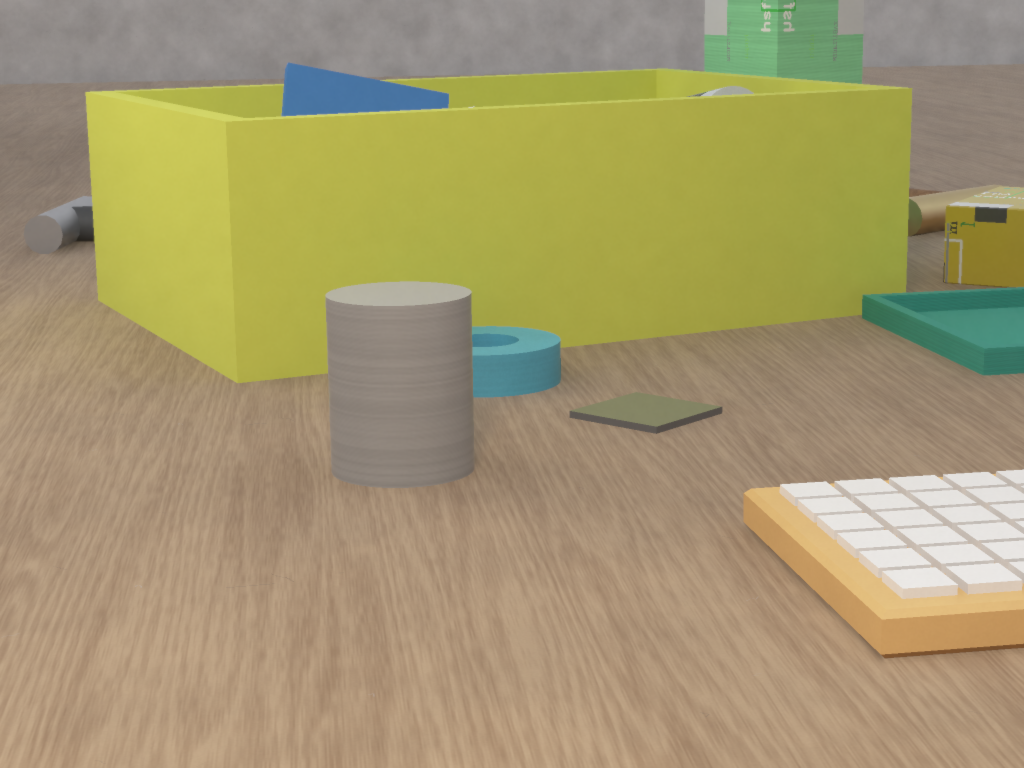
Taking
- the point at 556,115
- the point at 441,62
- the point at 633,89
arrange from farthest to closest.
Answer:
the point at 441,62 → the point at 633,89 → the point at 556,115

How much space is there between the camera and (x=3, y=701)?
498 mm

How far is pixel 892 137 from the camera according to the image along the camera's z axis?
1016 mm

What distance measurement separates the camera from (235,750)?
0.47 metres

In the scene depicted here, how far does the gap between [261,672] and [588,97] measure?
0.75m

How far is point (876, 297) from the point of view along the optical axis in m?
1.01

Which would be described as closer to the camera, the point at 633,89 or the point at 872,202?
the point at 872,202

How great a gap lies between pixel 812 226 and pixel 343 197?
26.5cm

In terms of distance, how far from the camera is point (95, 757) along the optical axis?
462 mm

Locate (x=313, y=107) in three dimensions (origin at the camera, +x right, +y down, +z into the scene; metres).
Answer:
(-0.108, -0.150, 1.037)

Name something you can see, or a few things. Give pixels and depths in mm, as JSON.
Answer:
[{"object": "tile", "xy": [645, 412], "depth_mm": 797}]

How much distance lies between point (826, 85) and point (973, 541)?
537mm

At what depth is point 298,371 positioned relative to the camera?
89.2 centimetres

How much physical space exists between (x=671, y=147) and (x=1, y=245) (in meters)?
0.58

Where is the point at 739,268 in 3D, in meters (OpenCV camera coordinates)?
(0.118, -0.060, 0.989)

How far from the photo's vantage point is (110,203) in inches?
41.65

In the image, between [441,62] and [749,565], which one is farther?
[441,62]

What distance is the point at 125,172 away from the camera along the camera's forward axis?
1.02 meters
